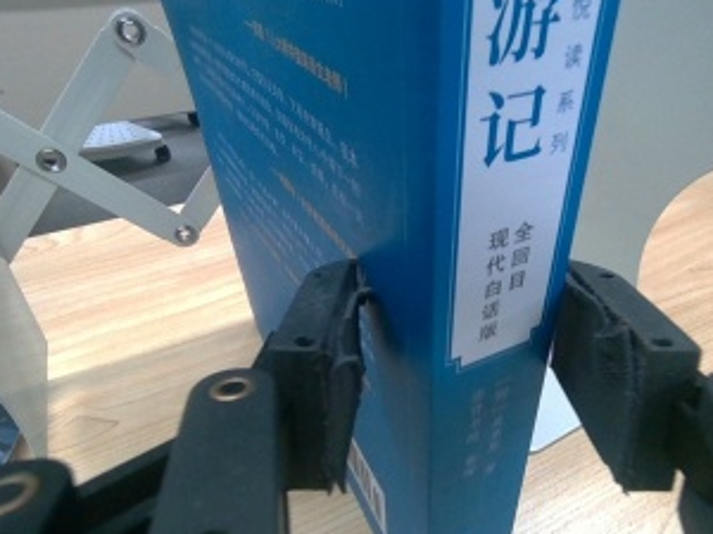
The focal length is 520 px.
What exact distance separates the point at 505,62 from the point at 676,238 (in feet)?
1.14

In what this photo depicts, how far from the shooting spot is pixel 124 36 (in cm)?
19.7

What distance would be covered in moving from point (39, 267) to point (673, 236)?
41.3 cm

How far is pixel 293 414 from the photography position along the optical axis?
7.2 centimetres

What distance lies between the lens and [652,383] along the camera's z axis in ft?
0.22

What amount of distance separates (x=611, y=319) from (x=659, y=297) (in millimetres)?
252

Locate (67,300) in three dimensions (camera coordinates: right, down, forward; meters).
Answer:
(-0.160, 0.019, 0.301)

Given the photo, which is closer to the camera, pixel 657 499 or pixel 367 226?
pixel 367 226

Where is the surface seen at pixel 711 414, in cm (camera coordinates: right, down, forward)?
(4.4, 1.8, 6.0)

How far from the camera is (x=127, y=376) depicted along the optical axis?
0.25m

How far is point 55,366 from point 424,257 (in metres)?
0.25

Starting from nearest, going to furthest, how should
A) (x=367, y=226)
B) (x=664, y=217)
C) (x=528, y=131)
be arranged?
(x=528, y=131), (x=367, y=226), (x=664, y=217)

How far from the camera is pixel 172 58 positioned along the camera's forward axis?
0.21 metres

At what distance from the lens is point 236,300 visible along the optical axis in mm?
296

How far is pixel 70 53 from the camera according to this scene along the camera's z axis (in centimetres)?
123.0

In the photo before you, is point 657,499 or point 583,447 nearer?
point 657,499

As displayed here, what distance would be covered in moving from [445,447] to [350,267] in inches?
1.43

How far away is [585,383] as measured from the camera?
8.3 cm

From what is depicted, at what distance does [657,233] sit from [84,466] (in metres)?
0.36

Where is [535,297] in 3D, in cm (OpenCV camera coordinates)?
(2.9, 0.5, 8.1)

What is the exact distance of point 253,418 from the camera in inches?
2.44

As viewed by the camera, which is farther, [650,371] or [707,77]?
[707,77]

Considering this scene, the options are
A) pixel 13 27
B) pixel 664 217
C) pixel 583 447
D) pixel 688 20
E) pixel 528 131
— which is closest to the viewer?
pixel 528 131
